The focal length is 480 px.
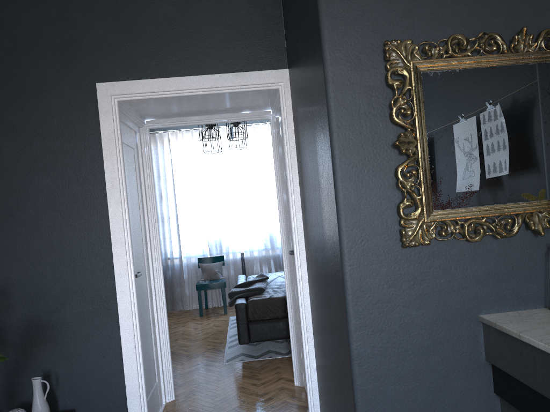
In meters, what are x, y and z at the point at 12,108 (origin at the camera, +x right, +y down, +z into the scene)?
(-1.54, -0.62, 2.79)

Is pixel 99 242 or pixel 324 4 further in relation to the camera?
pixel 99 242

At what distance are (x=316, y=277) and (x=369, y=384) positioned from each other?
803mm

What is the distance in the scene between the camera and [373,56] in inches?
70.1

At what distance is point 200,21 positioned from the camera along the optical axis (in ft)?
9.40

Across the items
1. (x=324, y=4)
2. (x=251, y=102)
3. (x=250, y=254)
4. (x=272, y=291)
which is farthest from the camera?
(x=250, y=254)

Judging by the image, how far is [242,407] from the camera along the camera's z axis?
138 inches

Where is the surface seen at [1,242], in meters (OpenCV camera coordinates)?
(-1.61, 0.17, 2.80)

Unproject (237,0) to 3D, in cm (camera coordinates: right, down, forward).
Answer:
(-23, -129, 288)

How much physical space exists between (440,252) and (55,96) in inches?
91.7

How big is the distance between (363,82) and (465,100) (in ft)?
1.27

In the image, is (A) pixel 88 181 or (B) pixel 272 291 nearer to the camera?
(A) pixel 88 181

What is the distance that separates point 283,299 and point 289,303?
930 mm

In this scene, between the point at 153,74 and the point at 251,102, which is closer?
the point at 153,74

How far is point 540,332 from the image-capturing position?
1531mm

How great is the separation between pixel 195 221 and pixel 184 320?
5.05ft

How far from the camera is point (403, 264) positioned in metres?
1.79

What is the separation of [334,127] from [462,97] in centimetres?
49

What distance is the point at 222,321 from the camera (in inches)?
252

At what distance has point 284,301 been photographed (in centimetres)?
476

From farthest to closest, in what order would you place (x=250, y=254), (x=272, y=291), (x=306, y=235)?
(x=250, y=254) → (x=272, y=291) → (x=306, y=235)

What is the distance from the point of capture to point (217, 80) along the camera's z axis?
283cm

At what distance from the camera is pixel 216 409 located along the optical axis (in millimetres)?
3542
